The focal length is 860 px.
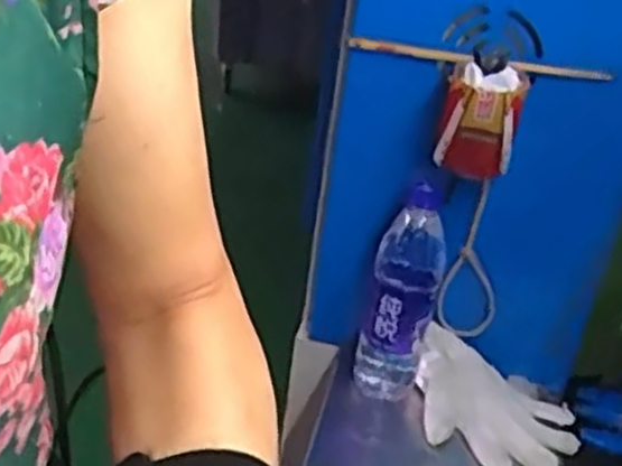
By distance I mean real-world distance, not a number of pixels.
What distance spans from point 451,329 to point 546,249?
0.127 metres

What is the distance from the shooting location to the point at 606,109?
805mm

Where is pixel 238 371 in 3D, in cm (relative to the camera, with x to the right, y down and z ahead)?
(-3.3, 6.3, 39.0)

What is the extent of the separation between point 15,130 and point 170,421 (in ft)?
0.581

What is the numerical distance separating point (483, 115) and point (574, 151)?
155 mm

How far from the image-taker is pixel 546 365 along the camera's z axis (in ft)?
2.962

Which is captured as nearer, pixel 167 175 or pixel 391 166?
pixel 167 175

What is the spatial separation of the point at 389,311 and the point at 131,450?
47.9 cm

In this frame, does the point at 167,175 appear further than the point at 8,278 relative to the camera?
Yes

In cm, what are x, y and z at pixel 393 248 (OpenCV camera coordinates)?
(7.9, 1.4, 82.3)

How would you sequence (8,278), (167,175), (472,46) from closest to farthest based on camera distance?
(8,278) → (167,175) → (472,46)

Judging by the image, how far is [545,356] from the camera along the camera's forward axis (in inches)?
35.49

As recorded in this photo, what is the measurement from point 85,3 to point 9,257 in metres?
0.077

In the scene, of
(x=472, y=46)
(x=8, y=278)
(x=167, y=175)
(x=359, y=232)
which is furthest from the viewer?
(x=359, y=232)

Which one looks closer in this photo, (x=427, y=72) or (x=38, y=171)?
(x=38, y=171)

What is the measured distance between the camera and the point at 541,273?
0.889 meters

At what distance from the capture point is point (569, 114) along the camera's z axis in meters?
0.827

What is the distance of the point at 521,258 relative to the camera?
89.8 cm

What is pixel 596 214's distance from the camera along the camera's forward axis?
832mm

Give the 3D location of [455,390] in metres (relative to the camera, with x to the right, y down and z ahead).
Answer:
(0.145, 0.158, 0.866)

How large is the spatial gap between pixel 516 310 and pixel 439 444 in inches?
7.09

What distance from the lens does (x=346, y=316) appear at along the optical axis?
916 millimetres

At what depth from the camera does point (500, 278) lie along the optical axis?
916 millimetres
